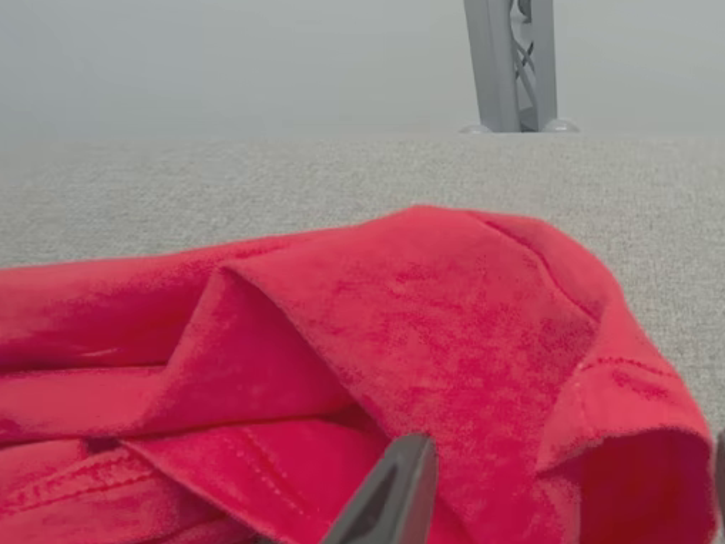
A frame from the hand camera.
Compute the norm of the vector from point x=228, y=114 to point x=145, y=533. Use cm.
61.0

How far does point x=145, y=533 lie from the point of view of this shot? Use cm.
14.3

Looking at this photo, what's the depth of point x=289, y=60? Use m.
0.675

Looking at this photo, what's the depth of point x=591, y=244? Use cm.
25.0

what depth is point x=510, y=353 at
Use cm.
12.1

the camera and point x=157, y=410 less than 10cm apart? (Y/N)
N

